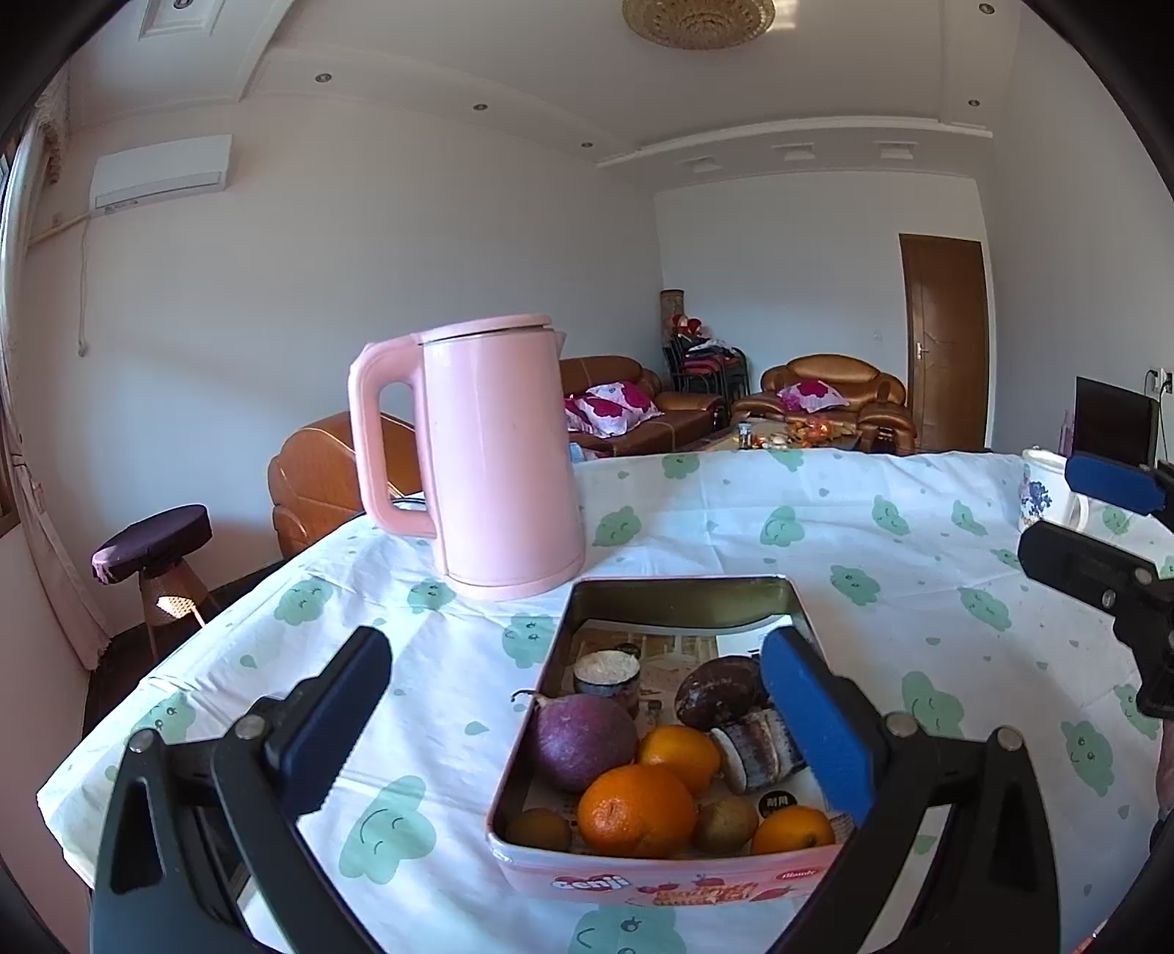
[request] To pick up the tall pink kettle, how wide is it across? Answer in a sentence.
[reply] The real width of the tall pink kettle is roughly 17.7 centimeters.
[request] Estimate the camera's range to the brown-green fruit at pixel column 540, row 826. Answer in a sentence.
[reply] The camera sees the brown-green fruit at pixel column 540, row 826 at a depth of 14.8 centimeters.
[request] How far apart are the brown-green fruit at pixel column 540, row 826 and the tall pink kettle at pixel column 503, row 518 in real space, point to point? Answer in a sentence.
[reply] The estimated distance from the tall pink kettle at pixel column 503, row 518 to the brown-green fruit at pixel column 540, row 826 is 24.7 centimeters.
